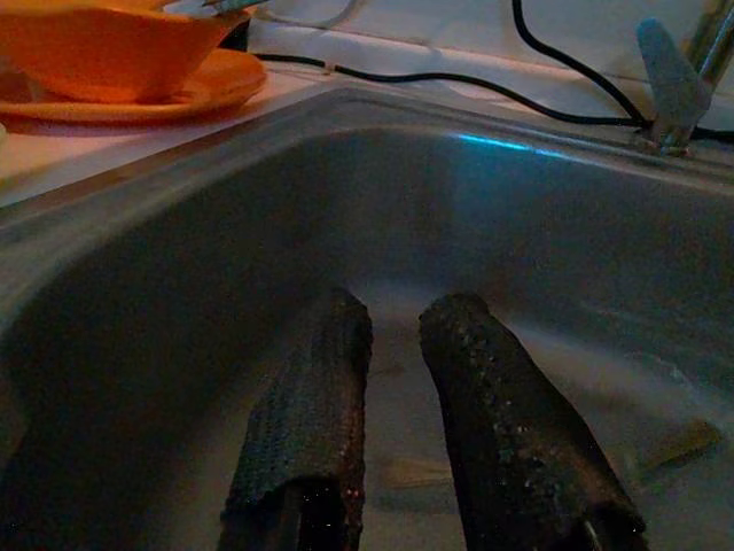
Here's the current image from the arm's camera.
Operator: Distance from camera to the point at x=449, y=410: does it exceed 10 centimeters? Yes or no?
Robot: No
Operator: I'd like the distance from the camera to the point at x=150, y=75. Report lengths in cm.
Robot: Around 27.3 centimeters
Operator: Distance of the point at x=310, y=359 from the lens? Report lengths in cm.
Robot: Around 7.2 centimeters
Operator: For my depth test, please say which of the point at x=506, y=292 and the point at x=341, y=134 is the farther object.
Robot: The point at x=506, y=292
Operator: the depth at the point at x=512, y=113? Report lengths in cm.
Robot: Around 37.5 centimeters
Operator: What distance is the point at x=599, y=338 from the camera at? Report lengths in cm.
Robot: Around 36.4 centimeters
